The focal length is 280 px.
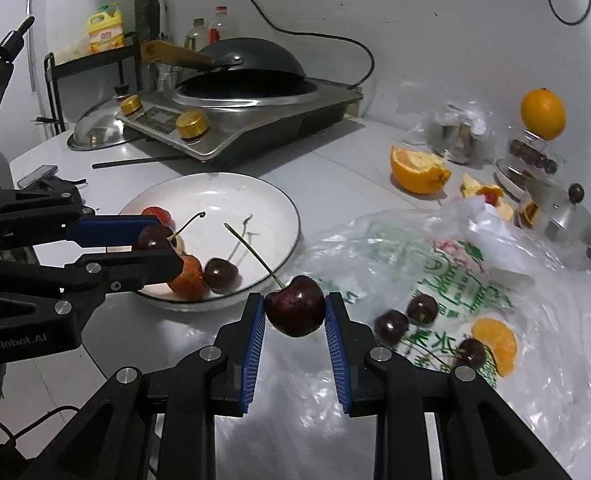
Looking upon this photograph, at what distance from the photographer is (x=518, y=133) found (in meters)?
0.367

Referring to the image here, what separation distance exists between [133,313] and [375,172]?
374 mm

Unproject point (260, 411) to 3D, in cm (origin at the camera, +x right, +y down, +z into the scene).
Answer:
(-2.3, 11.1, 15.7)

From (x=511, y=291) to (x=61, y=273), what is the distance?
1.077 ft

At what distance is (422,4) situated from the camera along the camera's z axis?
0.398 meters

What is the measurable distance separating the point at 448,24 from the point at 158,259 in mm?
665

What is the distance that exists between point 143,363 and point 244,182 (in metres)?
0.217

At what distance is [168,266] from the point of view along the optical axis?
130mm

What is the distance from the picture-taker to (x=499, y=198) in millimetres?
324

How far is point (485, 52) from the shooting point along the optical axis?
0.388 metres

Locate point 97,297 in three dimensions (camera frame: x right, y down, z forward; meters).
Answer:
(-0.080, 0.025, 0.092)

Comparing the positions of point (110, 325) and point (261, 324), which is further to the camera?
point (110, 325)

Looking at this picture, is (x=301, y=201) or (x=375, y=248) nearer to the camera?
(x=375, y=248)

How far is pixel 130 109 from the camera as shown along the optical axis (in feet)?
1.292

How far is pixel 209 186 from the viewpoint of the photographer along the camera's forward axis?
313 mm

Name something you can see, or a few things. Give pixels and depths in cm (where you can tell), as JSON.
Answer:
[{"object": "dark wok", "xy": [252, 58], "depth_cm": 44.7}, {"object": "whole orange", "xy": [542, 114]}, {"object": "crumpled clear plastic bag", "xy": [526, 293]}, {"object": "tabletop", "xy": [343, 165], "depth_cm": 42.2}, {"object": "steel induction cooker", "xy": [252, 120], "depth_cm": 32.9}]

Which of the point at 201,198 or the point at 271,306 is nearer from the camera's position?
the point at 271,306

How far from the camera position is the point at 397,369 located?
0.071 metres
